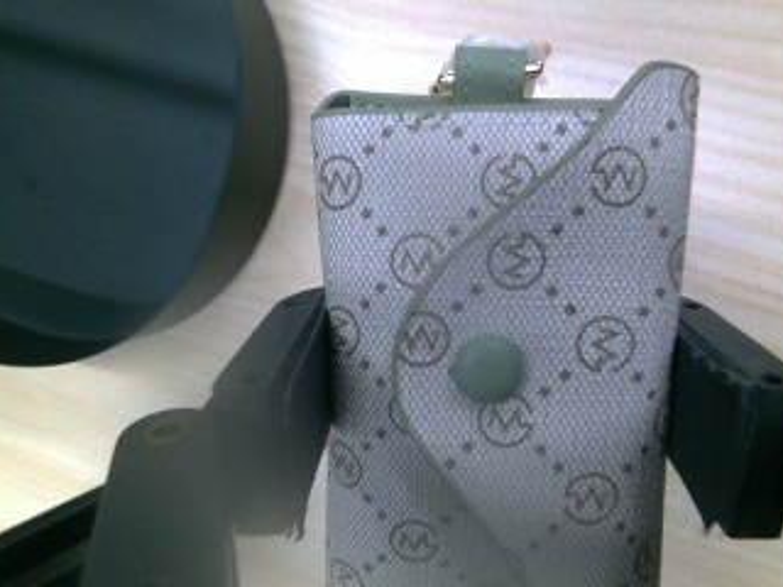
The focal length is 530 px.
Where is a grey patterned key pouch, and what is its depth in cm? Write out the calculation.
Pixel: (505, 196)
Edges: (331, 316), (676, 316)
Size in the image = 676 - 331 = 345 px
True size ≈ 4.7 cm
Distance from the camera = focal length × true size / size in the image = 530 × 4.7 / 345 = 7.2 cm
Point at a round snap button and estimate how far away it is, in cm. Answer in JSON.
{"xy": [485, 372], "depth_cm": 6.8}
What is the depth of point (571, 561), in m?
0.074
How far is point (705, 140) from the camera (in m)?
0.145
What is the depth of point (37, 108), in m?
0.171
